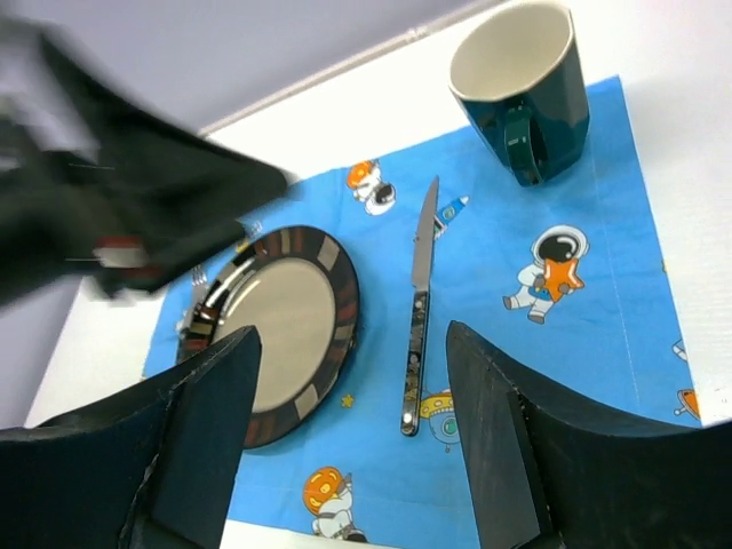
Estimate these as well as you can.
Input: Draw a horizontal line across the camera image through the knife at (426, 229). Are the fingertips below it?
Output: Yes.
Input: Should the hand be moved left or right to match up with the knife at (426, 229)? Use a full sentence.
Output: To bring the tool in line with the knife at (426, 229), nudge it right.
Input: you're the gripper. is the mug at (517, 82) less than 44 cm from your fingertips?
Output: yes
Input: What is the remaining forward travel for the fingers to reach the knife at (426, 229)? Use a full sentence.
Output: The knife at (426, 229) lies ahead of the gripper tips, along the gripper axis, by 216 mm.
